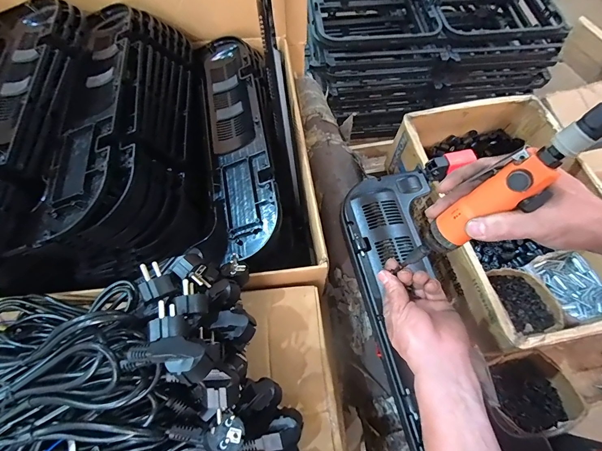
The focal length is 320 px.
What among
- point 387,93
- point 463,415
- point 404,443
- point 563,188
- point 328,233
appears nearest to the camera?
point 563,188

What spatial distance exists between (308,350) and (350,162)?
389 millimetres

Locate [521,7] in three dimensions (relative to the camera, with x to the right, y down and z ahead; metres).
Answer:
(1.027, -1.016, 1.498)

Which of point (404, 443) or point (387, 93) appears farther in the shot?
point (387, 93)

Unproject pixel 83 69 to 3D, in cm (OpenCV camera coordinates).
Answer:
(-37.2, -26.6, 54.9)

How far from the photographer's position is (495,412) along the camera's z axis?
1.888 feet

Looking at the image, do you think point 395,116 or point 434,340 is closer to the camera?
point 434,340

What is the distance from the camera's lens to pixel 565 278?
71.0 cm

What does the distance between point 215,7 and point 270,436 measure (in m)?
0.73

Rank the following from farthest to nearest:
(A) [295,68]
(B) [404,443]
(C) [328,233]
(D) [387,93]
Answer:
1. (D) [387,93]
2. (A) [295,68]
3. (C) [328,233]
4. (B) [404,443]

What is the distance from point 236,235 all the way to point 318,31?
1111 mm

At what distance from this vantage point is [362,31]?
167.6 centimetres

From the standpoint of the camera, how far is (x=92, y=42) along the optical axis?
609 millimetres

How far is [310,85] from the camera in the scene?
2.497 feet

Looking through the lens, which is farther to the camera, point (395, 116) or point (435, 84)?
point (395, 116)

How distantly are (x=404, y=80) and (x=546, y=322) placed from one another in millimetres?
1127

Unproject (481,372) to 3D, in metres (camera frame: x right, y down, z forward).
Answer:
(0.338, 0.275, 0.601)

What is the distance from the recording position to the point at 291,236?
55.3 cm

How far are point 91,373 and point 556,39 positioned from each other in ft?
6.00

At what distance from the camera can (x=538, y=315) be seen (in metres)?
0.65

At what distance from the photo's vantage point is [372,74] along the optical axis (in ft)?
4.51

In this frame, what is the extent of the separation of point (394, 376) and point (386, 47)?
1.26 meters

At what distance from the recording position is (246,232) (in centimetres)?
49.7
